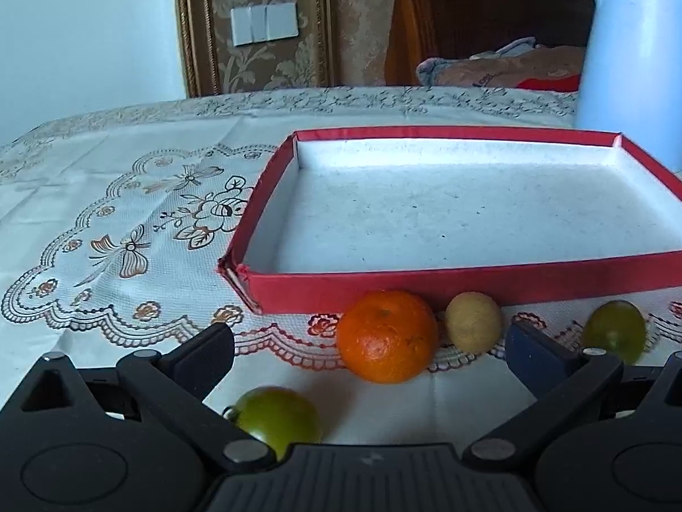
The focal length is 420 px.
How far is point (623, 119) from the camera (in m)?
0.374
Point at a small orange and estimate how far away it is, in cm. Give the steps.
Position in the image: (389, 332)
Endpoints: (336, 337), (438, 337)
Span in pixels = 438 - 336 = 102 px
Actual span: about 4.3 cm
Distance = focal length * actual span / span in pixels = 420 * 4.3 / 102 = 17.7 cm
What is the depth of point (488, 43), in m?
1.365
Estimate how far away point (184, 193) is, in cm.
33.9
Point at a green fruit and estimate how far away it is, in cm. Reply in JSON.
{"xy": [617, 329], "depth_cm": 16.0}
